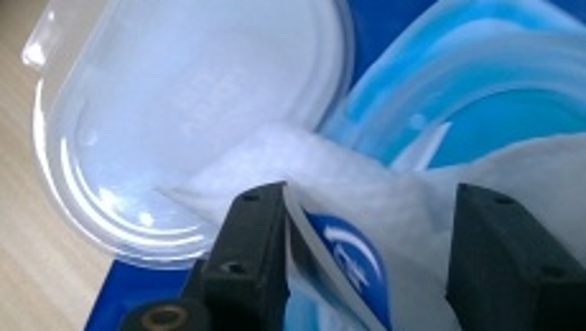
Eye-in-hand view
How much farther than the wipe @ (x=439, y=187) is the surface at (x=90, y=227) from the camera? around 1.3 in
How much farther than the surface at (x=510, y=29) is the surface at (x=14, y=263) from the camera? around 2.3 in
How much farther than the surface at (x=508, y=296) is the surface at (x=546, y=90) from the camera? around 1.7 in
